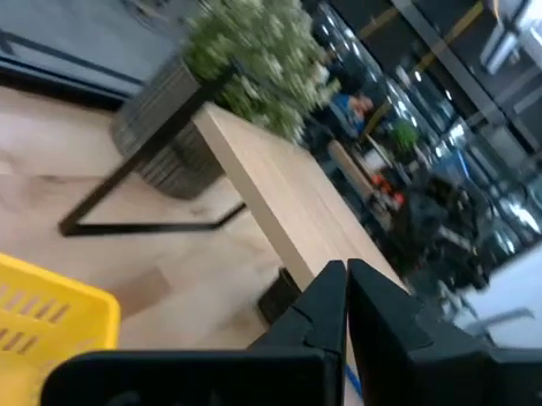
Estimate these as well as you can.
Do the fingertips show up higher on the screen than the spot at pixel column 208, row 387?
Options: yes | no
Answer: yes
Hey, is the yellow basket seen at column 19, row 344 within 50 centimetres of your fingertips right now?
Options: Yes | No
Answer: Yes
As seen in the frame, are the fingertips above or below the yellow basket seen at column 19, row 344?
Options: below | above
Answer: above
